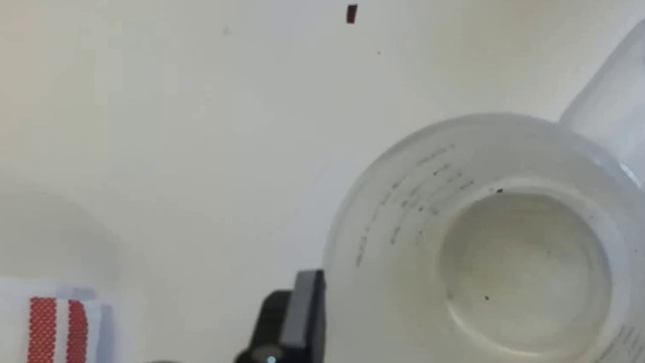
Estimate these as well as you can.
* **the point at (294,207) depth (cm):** 26.2
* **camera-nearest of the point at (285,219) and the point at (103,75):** point at (285,219)
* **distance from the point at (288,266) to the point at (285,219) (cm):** 1.9
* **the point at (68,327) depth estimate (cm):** 27.5
